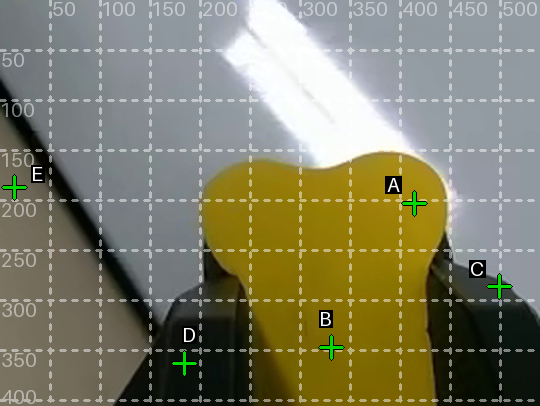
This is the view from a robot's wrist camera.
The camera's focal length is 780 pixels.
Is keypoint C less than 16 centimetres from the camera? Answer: Yes.
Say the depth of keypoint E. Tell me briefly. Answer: It's roughly 19.8 centimetres from the lens.
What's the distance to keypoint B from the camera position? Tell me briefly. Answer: 9.4 centimetres.
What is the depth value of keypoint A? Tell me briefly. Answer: Depth: 10.2 centimetres.
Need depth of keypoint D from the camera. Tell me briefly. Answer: About 7.6 centimetres from the camera.
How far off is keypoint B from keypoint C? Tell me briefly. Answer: approx 2.1 centimetres
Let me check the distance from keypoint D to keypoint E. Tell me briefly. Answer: They're about 13.6 centimetres apart.
